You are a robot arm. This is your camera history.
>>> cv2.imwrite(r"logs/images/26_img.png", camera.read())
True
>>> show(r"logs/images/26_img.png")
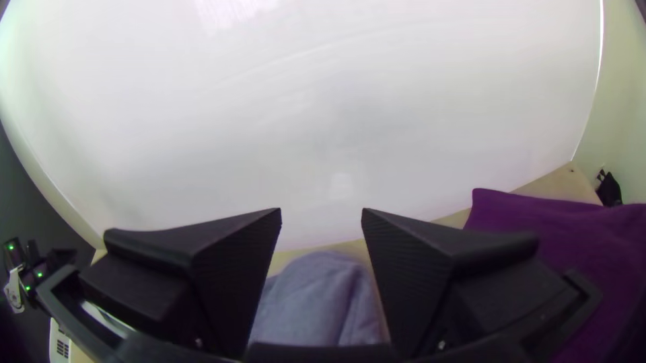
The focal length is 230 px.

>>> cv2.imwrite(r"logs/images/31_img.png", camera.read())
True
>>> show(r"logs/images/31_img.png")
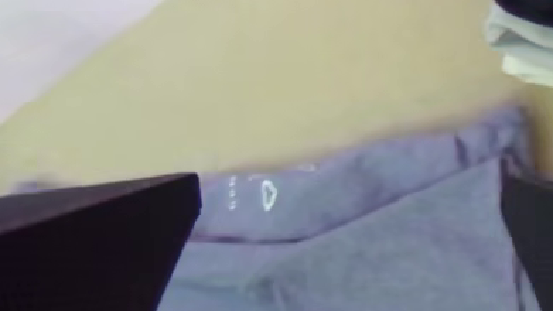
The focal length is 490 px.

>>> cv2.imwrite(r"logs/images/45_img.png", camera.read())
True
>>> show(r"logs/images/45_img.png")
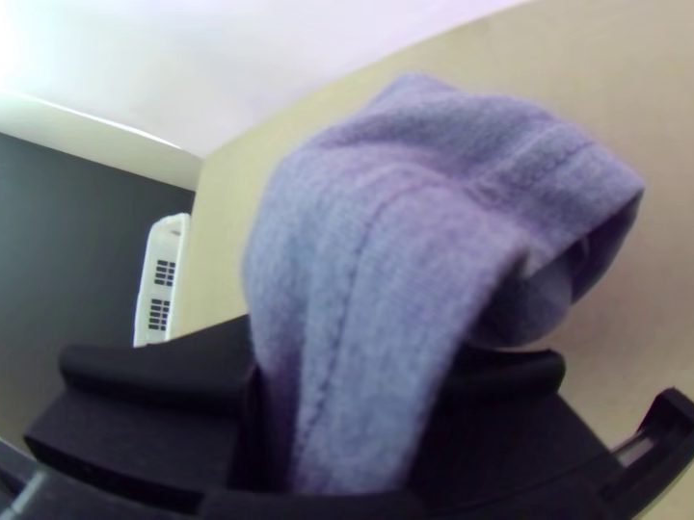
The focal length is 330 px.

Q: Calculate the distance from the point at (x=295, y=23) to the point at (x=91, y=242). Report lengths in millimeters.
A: Approximately 1337 mm.
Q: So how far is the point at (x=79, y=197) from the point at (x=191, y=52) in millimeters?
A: Roughly 1126 mm.
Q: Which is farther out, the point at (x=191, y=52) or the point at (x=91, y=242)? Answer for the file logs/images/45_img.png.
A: The point at (x=91, y=242) is the farther one.
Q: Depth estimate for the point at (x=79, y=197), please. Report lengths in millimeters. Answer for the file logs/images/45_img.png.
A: It's roughly 1100 mm from the lens.
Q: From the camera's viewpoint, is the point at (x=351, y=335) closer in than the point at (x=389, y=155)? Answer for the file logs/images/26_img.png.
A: yes
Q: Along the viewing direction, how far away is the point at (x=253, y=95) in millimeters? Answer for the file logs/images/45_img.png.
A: It's about 603 mm away.
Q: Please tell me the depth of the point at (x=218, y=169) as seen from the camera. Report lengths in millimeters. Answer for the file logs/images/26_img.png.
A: 367 mm.
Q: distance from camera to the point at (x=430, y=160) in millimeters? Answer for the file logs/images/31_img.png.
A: About 302 mm.
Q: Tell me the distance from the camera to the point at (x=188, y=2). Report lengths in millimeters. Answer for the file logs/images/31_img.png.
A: About 475 mm.
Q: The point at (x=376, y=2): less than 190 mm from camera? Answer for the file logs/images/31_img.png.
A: no
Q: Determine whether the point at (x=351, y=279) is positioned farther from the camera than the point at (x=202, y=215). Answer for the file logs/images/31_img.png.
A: no
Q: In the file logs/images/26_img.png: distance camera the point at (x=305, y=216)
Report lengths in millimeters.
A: Depth: 373 mm.
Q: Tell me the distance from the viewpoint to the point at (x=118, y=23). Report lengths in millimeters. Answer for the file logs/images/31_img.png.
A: The depth is 735 mm.
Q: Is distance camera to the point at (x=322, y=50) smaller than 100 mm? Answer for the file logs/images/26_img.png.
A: no
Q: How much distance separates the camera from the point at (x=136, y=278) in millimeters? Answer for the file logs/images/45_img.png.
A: 1311 mm from the camera.
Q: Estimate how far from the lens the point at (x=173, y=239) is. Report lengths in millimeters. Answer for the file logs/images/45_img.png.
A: It's about 923 mm away.
